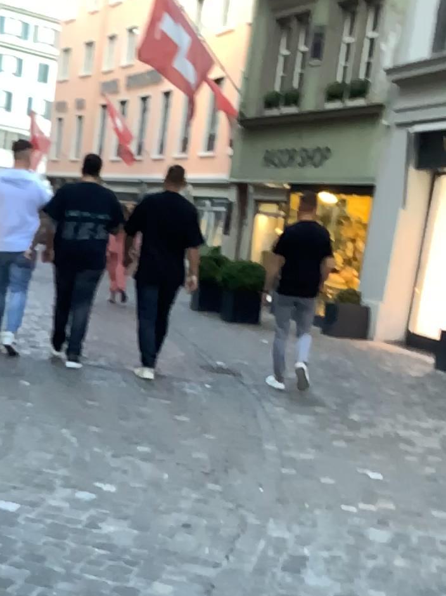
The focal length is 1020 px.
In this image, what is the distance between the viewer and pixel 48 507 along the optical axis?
429cm

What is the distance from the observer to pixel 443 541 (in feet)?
15.3

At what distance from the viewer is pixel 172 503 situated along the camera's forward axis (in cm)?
472

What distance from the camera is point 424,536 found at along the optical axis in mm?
4710
